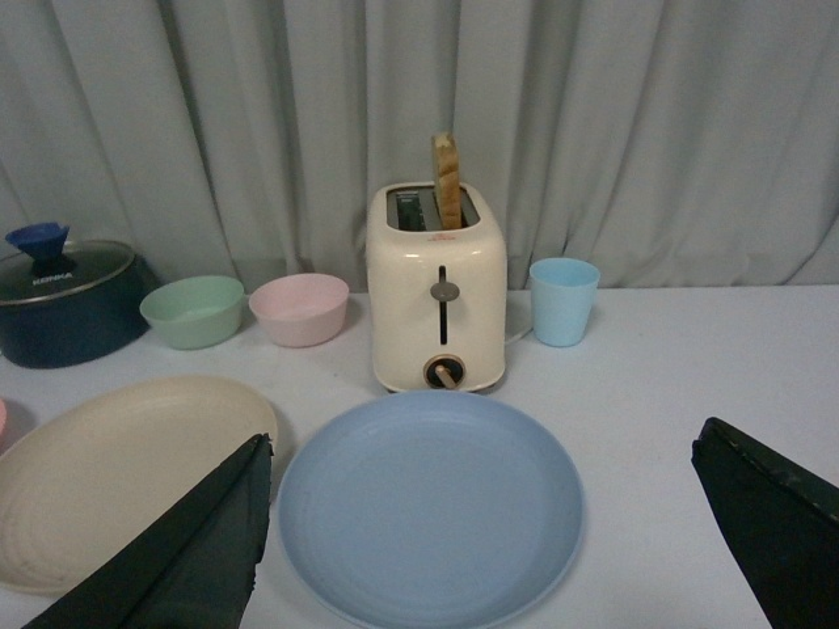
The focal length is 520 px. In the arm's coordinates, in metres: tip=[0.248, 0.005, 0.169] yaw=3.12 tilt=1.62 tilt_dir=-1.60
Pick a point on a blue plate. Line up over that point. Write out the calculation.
Blue plate: at (430, 505)
Where the gripper would land: below the image
Error right in the image ≈ -0.008 m
Error up in the image ≈ 0.218 m
Image right, in the arm's axes = (cos(yaw), sin(yaw)) = (cos(3.12), sin(3.12)) = (-1.000, 0.022)
Image up, in the arm's axes = (-sin(yaw), cos(yaw)) = (-0.022, -1.000)
Move = error right × image right + error up × image up = -0.008 × (-1.000, 0.022) + 0.218 × (-0.022, -1.000) = (0.003, -0.218) m
New position = tip + move = (0.248, 0.005) + (0.003, -0.218) = (0.251, -0.213) m
Length of the move = √(0.003² + (-0.218)²) = 0.218 m
Lined up to begin with (within 0.02 m)? 0.218 ≥ 0.02, so no
